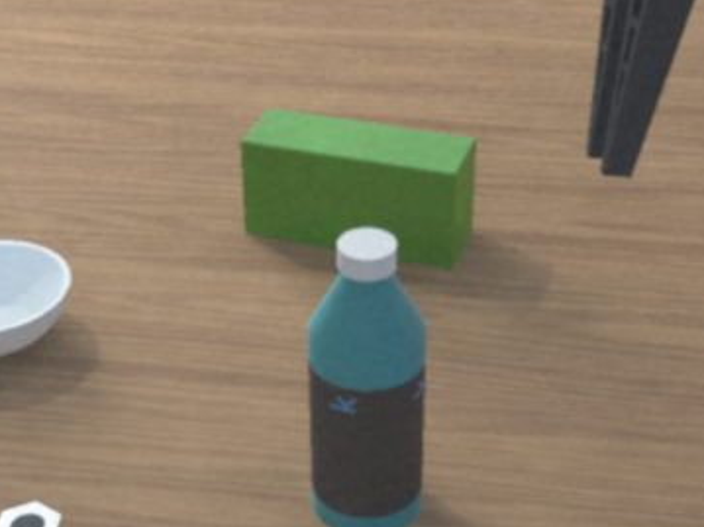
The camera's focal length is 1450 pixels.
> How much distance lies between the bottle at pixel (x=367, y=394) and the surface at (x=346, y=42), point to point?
26.4 in
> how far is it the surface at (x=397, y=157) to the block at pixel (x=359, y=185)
1.3 in
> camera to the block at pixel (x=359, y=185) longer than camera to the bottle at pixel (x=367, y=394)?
yes
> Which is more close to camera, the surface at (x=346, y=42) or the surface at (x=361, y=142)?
the surface at (x=361, y=142)
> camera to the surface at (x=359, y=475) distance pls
30.6 in
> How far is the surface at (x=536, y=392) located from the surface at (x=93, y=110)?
20.4 in
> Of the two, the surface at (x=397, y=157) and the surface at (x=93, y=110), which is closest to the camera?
the surface at (x=397, y=157)
